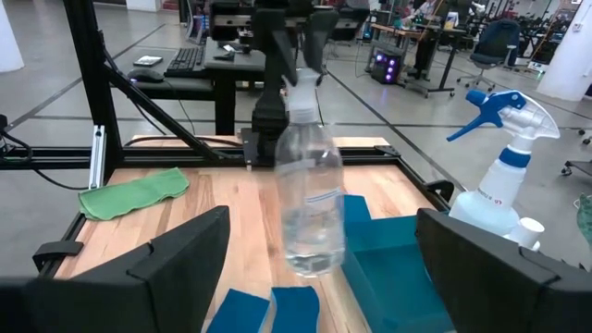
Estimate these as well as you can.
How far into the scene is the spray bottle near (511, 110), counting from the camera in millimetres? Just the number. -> 376
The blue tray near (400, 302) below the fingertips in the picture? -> yes
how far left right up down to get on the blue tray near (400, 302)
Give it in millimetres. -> right: 151, then down: 307
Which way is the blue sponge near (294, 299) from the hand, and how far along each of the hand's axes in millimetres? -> left: 14, then down: 283, then forward: 250
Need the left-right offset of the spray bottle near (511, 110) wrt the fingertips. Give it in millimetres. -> right: 259
